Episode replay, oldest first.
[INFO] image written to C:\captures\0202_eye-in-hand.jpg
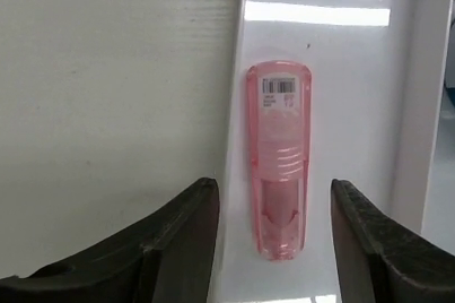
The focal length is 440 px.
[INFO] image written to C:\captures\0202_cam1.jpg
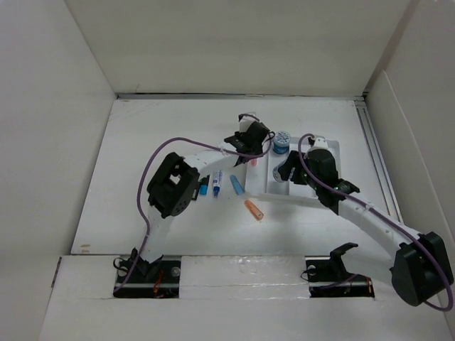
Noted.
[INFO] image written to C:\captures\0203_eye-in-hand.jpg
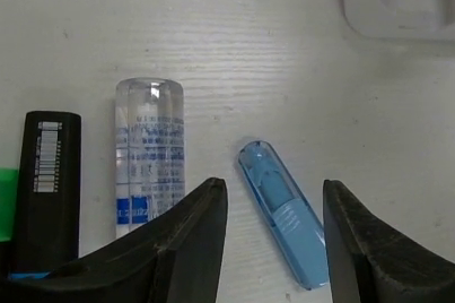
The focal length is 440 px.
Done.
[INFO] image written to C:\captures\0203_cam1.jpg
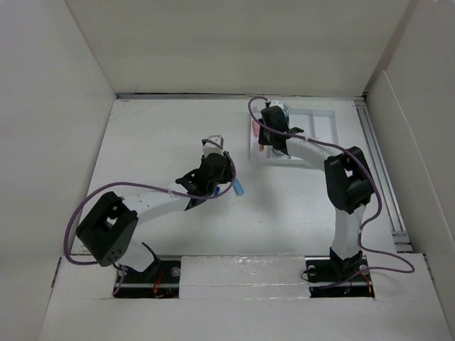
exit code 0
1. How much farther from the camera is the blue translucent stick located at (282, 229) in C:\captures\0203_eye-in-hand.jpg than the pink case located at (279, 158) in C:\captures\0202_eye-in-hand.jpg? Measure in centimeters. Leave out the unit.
5
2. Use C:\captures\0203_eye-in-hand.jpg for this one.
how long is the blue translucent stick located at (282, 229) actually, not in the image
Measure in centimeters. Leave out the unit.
9
